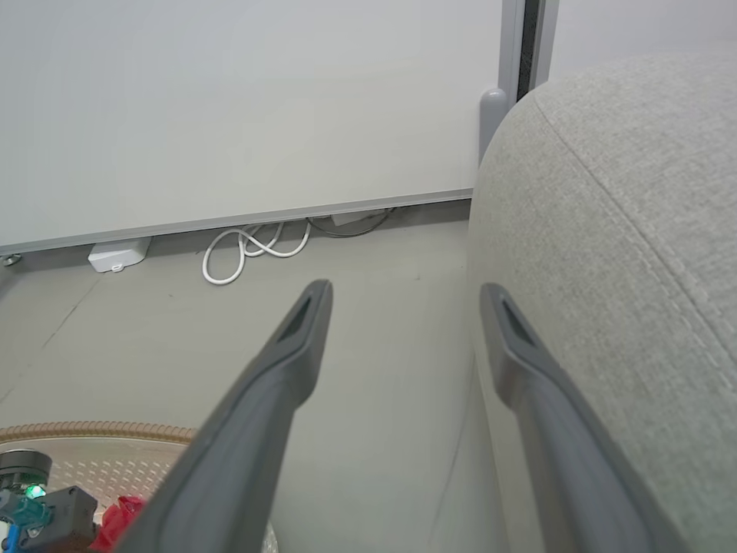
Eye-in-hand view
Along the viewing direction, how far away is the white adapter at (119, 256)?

0.760 m

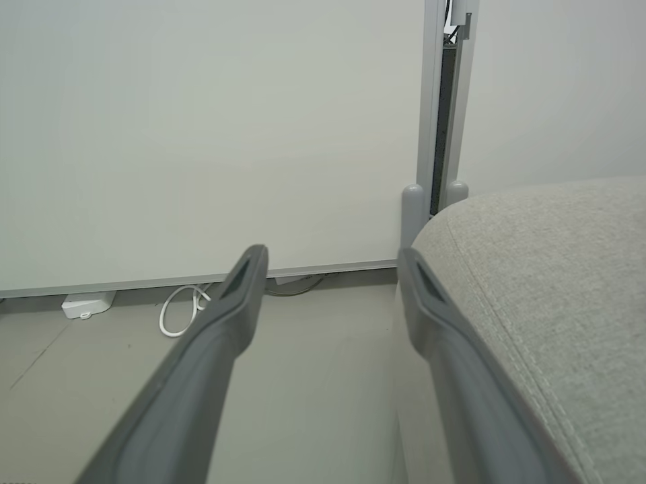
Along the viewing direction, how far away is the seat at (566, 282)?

0.179 m

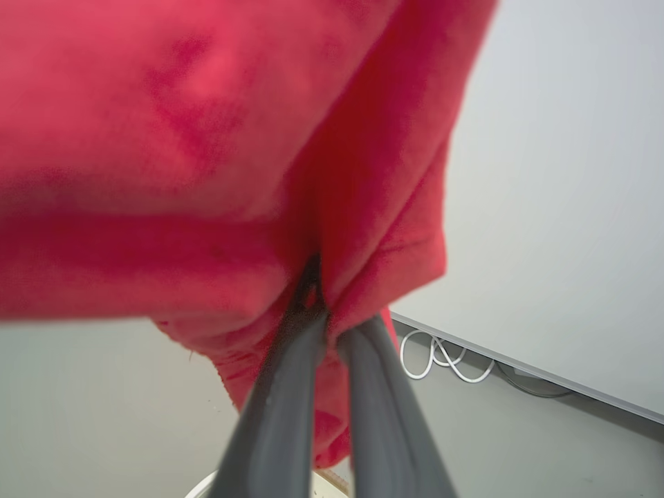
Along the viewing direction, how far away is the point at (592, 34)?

0.424 m

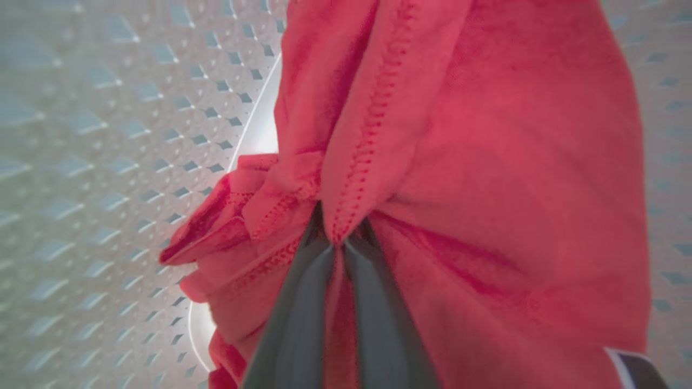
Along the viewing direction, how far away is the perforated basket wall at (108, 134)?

0.084 m

